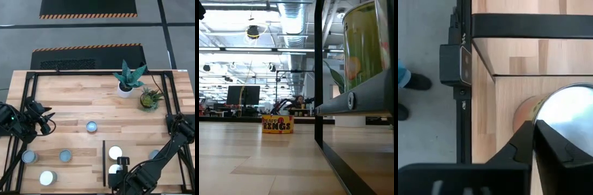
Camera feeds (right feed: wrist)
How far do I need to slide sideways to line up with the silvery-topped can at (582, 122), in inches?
1.4 in right, approximately.
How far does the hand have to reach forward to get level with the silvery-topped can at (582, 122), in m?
0.013 m in the pointing direction.
